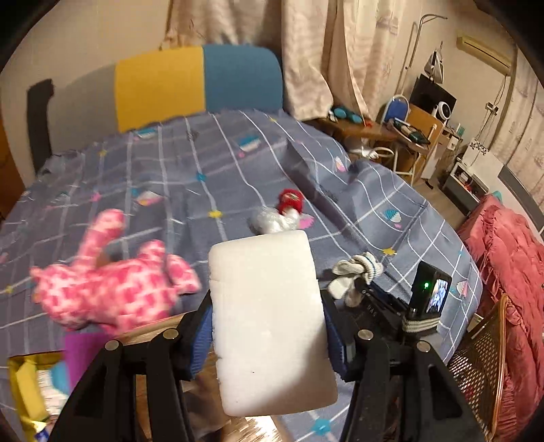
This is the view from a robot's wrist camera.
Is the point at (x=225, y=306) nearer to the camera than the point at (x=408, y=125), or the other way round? the point at (x=225, y=306)
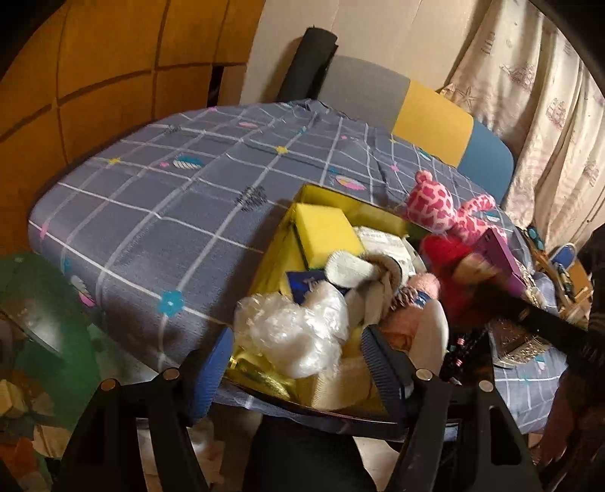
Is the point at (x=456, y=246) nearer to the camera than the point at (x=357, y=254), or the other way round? the point at (x=456, y=246)
